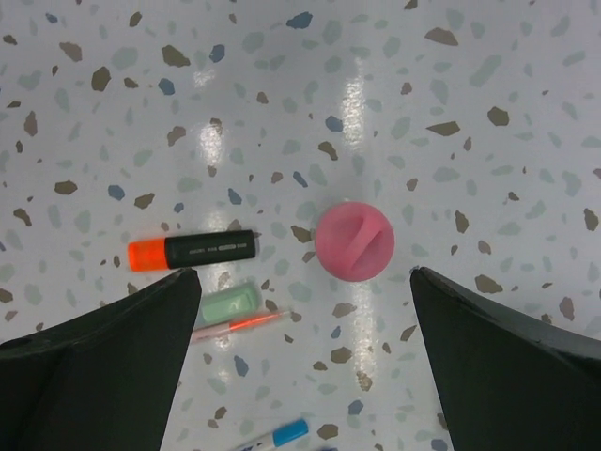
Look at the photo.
Find the distance between the orange-and-black highlighter at (x=192, y=250) and the camera. Reply in plain English.
Answer:
Seen from the camera, the orange-and-black highlighter at (x=192, y=250) lies at a depth of 30.5 centimeters.
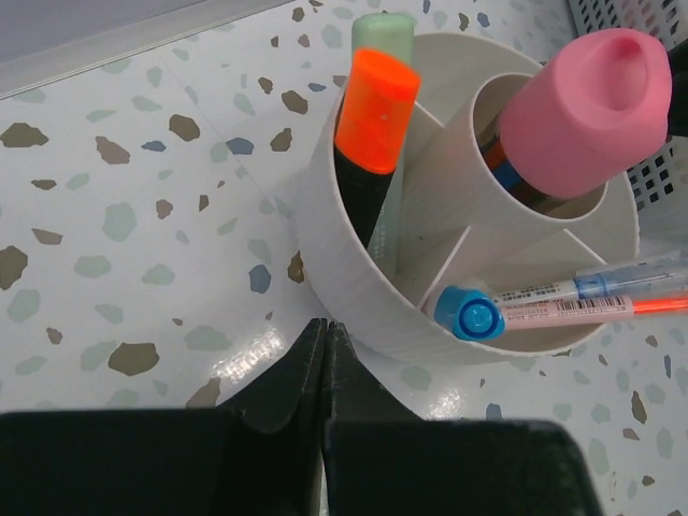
Find the distance between the pale green pen at (x=382, y=32) and the camera. Reply in plain English.
Answer:
Seen from the camera, the pale green pen at (x=382, y=32) lies at a depth of 13.5 centimeters.
